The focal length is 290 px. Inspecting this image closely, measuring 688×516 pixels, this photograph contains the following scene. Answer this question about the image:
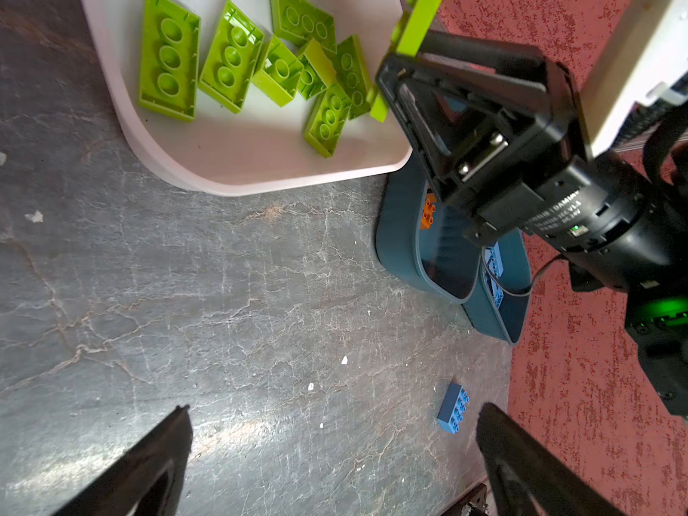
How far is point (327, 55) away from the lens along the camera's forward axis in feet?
0.892

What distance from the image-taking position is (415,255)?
292mm

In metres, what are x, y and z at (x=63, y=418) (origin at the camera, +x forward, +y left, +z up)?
(0.159, 0.158, -0.085)

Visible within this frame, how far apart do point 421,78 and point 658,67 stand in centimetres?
9.9

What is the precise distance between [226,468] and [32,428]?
0.127 metres

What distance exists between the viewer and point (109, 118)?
0.555 feet

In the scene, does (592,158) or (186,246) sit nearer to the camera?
(592,158)

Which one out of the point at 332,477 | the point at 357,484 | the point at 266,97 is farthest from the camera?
the point at 357,484

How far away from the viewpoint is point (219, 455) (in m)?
0.222

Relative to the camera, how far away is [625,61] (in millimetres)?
135

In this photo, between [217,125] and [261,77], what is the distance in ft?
0.159

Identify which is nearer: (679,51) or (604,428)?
(679,51)

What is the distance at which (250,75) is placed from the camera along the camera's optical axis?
0.215 m

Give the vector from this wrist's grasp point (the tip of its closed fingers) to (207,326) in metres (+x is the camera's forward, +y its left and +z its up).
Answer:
(0.120, 0.098, 0.003)

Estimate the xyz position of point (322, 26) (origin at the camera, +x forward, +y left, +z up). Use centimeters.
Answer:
(26.6, 2.0, 19.9)

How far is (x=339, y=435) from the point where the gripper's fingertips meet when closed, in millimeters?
256

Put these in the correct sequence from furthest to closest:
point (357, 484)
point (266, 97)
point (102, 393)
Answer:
point (357, 484) > point (266, 97) > point (102, 393)

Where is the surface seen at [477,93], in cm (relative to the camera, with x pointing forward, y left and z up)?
(14.0, -6.4, 7.3)

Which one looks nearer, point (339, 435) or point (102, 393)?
point (102, 393)

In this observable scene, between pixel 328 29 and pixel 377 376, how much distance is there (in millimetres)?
350

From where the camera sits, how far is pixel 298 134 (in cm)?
26.4

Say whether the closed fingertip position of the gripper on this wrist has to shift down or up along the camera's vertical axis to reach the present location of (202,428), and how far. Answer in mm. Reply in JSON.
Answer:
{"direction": "down", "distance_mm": 68}

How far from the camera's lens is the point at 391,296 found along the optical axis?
0.374 m

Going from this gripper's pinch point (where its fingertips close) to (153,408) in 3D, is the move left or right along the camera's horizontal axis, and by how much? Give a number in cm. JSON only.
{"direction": "left", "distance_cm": 12.3}

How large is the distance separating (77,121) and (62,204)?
45mm

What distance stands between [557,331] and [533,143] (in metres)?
0.780

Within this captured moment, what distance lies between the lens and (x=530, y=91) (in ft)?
0.470
